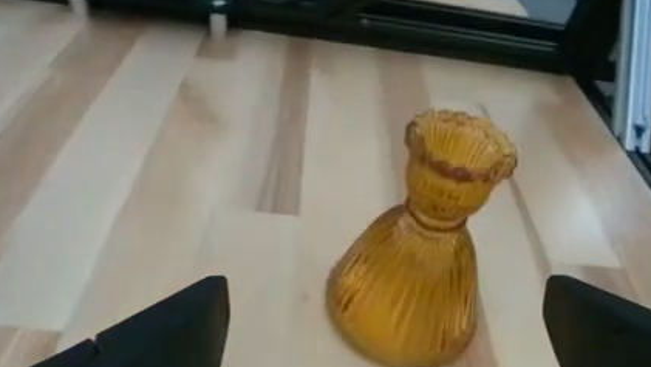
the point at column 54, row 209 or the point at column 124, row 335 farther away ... point at column 54, row 209
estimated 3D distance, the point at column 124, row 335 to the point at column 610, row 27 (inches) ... 17.5
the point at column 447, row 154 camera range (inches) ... 6.6
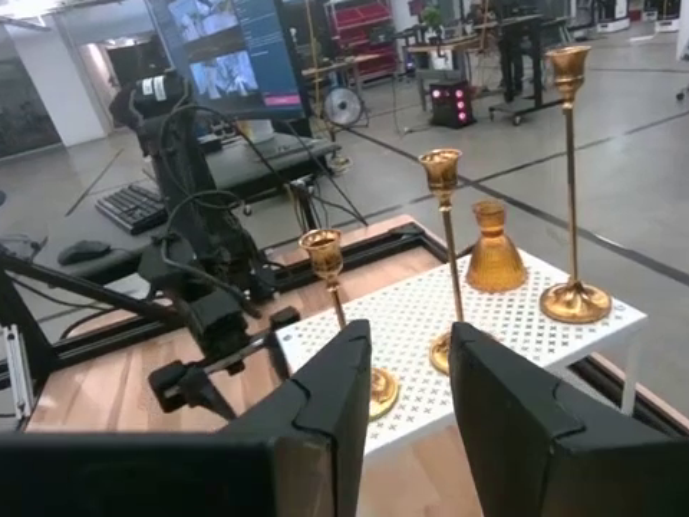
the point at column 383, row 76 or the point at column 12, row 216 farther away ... point at column 383, row 76
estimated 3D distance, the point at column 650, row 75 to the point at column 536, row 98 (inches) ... 60.7
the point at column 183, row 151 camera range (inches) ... 25.4
